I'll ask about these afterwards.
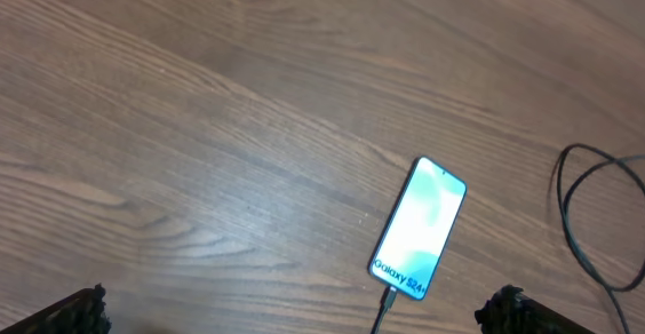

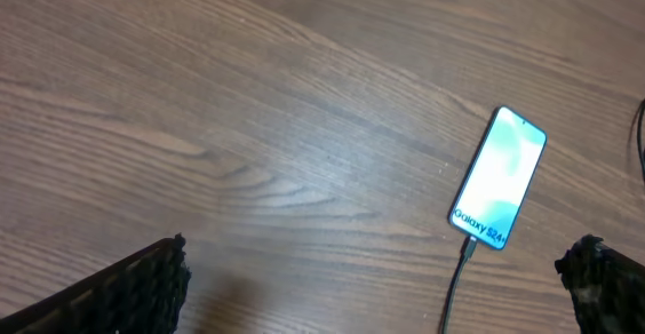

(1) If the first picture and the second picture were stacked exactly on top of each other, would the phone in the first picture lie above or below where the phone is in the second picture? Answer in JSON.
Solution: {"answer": "below"}
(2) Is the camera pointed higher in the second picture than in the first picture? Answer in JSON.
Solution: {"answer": "no"}
